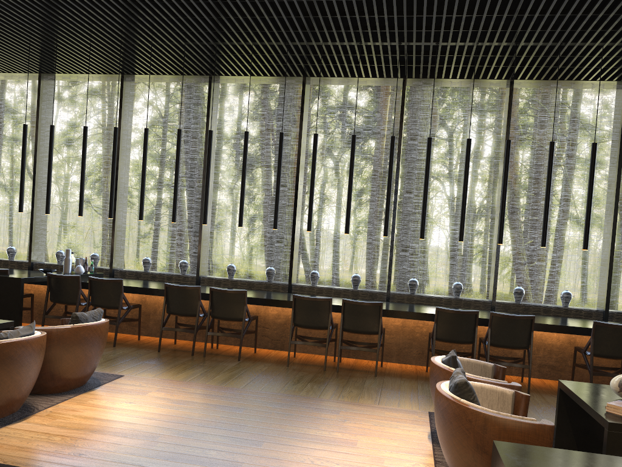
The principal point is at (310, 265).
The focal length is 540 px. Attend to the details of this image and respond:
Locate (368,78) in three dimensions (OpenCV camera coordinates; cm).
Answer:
(85, -276, 797)

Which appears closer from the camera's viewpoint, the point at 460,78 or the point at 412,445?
the point at 412,445

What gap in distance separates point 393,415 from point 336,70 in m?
5.33

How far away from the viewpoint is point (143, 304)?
7382 millimetres

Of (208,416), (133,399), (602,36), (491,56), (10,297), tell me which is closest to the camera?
(208,416)

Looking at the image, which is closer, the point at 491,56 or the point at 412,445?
the point at 412,445

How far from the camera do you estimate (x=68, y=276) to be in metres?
6.67

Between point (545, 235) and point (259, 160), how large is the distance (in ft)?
14.0

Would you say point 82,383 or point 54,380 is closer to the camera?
point 54,380

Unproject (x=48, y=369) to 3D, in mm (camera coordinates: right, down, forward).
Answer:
(-2144, 848, 4388)

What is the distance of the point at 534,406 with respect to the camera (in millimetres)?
5198

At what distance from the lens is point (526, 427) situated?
2776 millimetres

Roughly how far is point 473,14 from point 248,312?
4100mm

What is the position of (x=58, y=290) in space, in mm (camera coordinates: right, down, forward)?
(-3180, 322, 6776)

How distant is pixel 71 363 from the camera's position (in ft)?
14.7

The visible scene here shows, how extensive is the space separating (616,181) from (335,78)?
166 inches

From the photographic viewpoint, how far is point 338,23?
667 centimetres

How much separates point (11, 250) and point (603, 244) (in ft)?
30.7

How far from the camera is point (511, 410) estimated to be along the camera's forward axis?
3410 millimetres

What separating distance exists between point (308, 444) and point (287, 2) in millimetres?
4469

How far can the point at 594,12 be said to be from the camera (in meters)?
5.58

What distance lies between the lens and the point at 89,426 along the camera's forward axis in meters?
3.81

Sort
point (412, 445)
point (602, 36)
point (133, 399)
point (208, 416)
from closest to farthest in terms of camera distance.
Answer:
point (412, 445)
point (208, 416)
point (133, 399)
point (602, 36)
